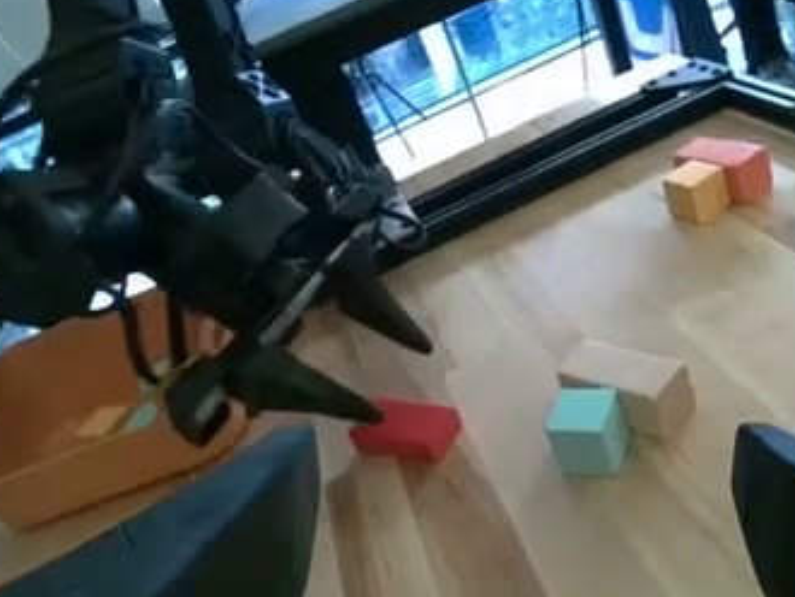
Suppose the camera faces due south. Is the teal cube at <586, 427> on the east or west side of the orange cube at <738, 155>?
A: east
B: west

A

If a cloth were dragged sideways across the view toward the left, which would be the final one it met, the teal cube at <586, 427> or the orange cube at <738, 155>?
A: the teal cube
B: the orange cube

A

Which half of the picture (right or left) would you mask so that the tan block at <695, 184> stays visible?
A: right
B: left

B

